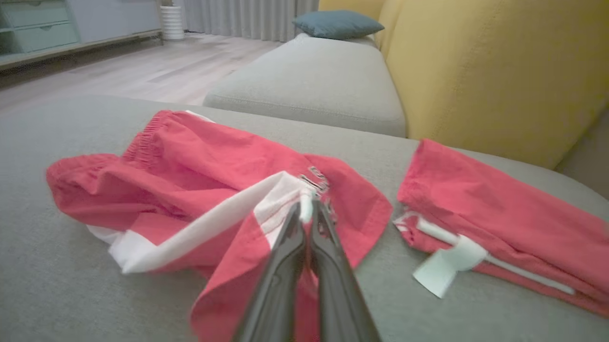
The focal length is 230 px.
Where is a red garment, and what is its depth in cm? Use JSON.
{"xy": [542, 235], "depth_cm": 20.3}
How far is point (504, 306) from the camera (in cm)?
18.0
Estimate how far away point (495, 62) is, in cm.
40.5
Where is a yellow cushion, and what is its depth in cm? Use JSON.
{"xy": [497, 63], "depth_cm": 40.5}
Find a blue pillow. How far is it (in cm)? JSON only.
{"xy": [324, 24], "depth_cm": 142.1}
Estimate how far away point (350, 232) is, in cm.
21.4
